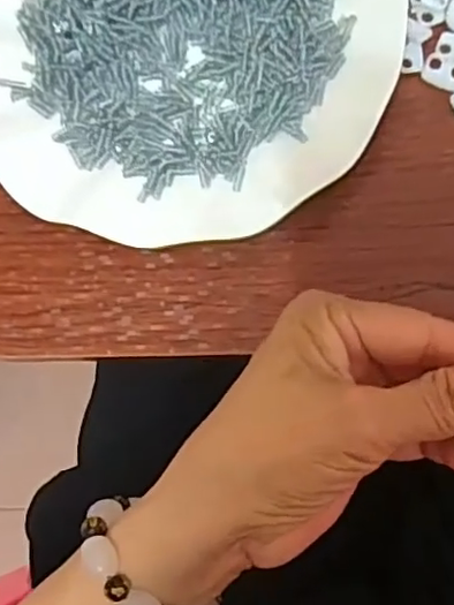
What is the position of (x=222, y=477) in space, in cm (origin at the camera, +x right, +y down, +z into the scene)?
(-0.1, 5.3, 20.4)

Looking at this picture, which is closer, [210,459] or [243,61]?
[210,459]

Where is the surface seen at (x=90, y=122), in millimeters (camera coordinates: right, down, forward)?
(-57, -75, 320)

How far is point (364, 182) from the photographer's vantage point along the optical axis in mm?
312

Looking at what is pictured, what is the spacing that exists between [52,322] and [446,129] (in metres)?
0.193

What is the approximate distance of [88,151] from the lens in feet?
1.033

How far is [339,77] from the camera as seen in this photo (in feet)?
0.991

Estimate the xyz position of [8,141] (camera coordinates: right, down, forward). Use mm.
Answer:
(-90, -65, 314)

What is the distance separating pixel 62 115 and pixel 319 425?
195 millimetres

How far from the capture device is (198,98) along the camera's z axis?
32.0cm

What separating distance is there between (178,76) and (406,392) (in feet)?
0.627

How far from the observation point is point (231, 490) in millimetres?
201

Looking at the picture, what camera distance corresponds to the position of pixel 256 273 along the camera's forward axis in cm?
30.9

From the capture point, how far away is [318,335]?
0.222 m

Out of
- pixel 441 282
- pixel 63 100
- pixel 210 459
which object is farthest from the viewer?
pixel 63 100

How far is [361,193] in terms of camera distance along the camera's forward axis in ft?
1.021

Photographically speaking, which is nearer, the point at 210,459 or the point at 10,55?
the point at 210,459

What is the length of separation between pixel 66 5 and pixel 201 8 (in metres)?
0.058

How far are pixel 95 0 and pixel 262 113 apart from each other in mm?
88

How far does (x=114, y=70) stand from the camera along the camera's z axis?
0.326 metres

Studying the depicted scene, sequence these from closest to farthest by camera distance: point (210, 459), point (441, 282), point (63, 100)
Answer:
point (210, 459) < point (441, 282) < point (63, 100)

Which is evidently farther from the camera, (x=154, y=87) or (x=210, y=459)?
(x=154, y=87)

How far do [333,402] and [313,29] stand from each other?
0.184 m
